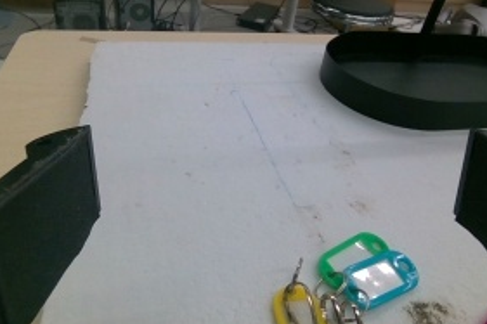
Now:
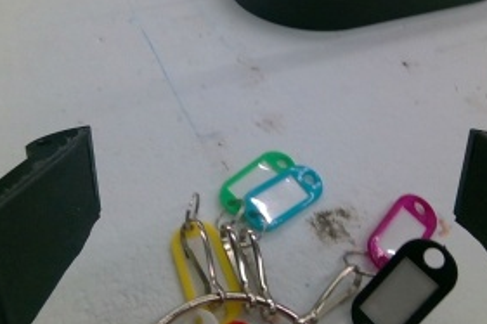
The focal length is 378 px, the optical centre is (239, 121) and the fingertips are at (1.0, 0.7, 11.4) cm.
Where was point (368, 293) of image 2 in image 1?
out of view
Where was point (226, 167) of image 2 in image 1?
[322, 239]
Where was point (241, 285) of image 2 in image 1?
out of view
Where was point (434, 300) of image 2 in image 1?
out of view
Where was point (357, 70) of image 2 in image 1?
[445, 170]
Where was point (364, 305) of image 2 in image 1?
out of view
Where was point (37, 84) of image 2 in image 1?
[151, 133]
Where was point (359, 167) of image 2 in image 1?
[454, 264]
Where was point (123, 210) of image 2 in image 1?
[227, 262]
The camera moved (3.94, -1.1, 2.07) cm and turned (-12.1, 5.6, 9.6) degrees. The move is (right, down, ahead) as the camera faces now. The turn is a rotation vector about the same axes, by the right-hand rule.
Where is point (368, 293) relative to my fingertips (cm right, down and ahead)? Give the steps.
Match in image 1: out of view, so can't triangulate
Estimated depth ≈ 15.0 cm
Right of the camera = (x − centre x) × depth ÷ focal length = (368 − 239) × 15.0 ÷ 378 = 5.1 cm
Down from the camera = (y − centre y) × depth ÷ focal length = (293 − 121) × 15.0 ÷ 378 = 6.8 cm
Offset = (right, down, depth) − fingertips = (5.1, 6.8, 15.0) − (1.0, 0.7, 11.4) = (4.1, 6.1, 3.6) cm
Would the fingertips close on that exact spot? no
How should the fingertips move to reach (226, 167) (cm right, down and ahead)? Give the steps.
Match in image 1: (322, 239)
Lens distortion: small
Without the rotation = (322, 239) rotated by (12.1, -5.6, -9.6) degrees = (293, 143)
Disparity in x = 293 − 226 = 67 px
Pixels from centre = 293 − 239 = 54 px
Depth = (focal length × move right − pixels from centre × move ahead) ÷ disparity = (378 × 3.94 − 54 × 2.07) ÷ 67 = (1489.32 − 111.78) ÷ 67 = 1377.54 ÷ 67 = 20.6 cm
Right of the camera = (x − centre x) × depth ÷ focal length = (226 − 239) × 20.6 ÷ 378 = -0.7 cm
Down from the camera = (y − centre y) × depth ÷ focal length = (167 − 121) × 20.6 ÷ 378 = 2.5 cm
Offset = (right, down, depth) − fingertips = (-0.7, 2.5, 20.6) − (1.0, 0.7, 11.4) = (-1.7, 1.8, 9.2) cm
Would the fingertips close on that exact spot? no
